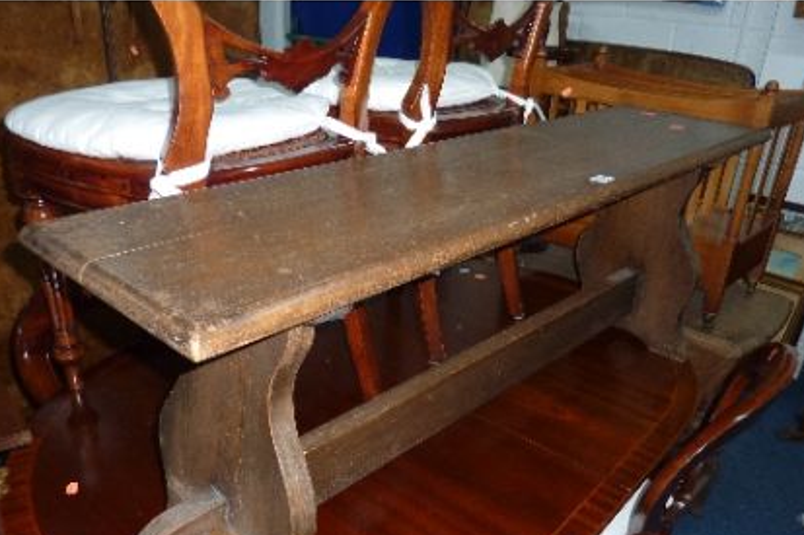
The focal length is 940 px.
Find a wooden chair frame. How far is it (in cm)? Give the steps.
Location: (472, 115)
Edge pixels: (444, 356), (468, 6)
Apparent span = √((468 - 444)² + (356 - 6)²) = 351 px
True span ≈ 61.8 cm
Depth = focal length × true span / apparent span = 940 × 61.8 / 351 = 165.5 cm
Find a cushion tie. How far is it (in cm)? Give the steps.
Location: (421, 123)
Edge pixels: (411, 148), (429, 88)
Apparent span = √((429 - 411)² + (148 - 88)²) = 63 px
True span ≈ 9.9 cm
Depth = focal length × true span / apparent span = 940 × 9.9 / 63 = 147.7 cm
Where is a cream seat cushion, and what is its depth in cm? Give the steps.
Location: (150, 117)
Edge pixels: (6, 125), (326, 113)
Apparent span = √((326 - 6)² + (125 - 113)²) = 320 px
True span ≈ 43.4 cm
Depth = focal length × true span / apparent span = 940 × 43.4 / 320 = 127.5 cm
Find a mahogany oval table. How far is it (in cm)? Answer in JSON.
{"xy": [376, 532], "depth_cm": 125.0}
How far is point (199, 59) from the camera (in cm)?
107.5
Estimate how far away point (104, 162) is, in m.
1.221
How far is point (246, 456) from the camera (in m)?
1.063
